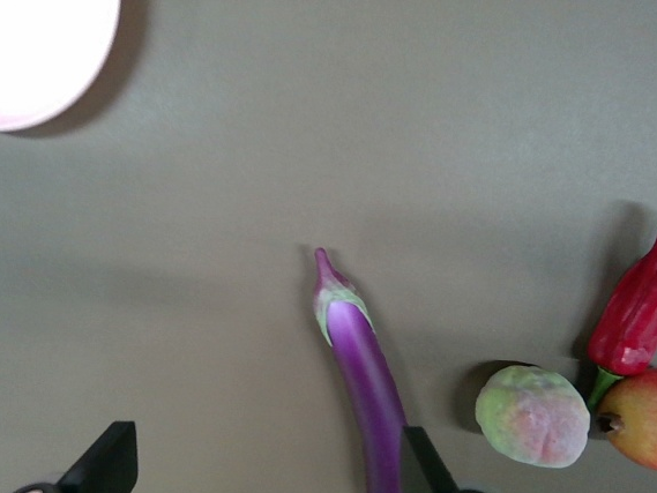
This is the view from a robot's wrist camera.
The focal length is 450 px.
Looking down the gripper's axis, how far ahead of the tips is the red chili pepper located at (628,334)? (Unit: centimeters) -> 16.9
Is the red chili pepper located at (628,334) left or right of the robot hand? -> right
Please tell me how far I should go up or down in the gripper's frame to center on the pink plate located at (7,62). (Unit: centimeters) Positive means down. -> -20.4
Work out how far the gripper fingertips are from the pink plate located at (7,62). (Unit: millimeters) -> 330
